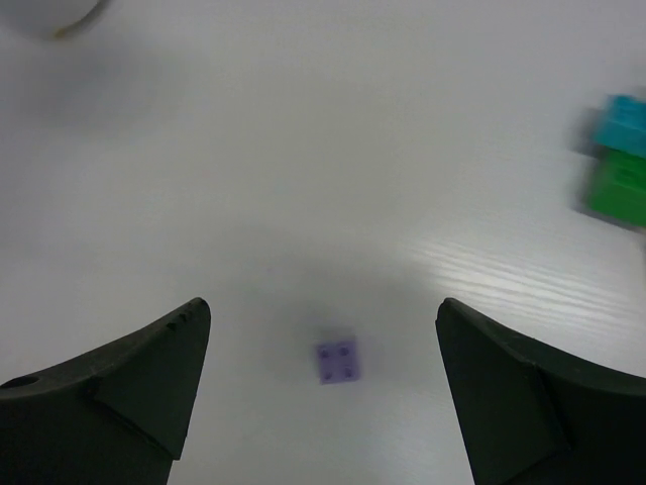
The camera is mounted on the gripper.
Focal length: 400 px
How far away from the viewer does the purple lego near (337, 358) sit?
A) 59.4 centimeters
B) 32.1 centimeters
B
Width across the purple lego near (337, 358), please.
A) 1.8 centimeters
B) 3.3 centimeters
B
